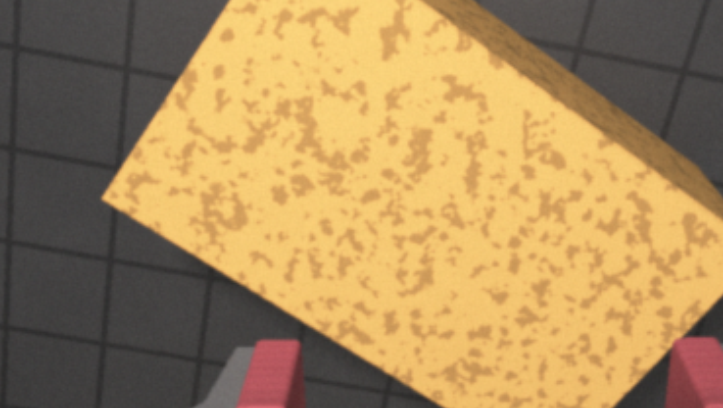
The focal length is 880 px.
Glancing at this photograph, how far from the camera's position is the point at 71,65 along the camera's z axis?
0.814ft

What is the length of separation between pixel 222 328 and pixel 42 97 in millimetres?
87

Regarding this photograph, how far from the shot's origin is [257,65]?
0.617 feet

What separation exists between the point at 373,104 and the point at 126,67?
90mm

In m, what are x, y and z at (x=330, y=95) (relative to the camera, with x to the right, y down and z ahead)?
(-0.007, -0.023, 0.190)

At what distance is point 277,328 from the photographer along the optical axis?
10.99 inches

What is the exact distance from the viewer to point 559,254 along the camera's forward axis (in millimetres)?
202

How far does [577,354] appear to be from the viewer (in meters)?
0.213

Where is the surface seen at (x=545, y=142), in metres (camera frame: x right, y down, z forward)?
(0.040, -0.014, 0.191)

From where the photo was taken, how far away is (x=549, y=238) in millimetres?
201

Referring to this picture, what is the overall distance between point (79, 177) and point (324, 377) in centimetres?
9.7

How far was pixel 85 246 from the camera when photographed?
271mm

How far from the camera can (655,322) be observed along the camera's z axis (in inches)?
8.19
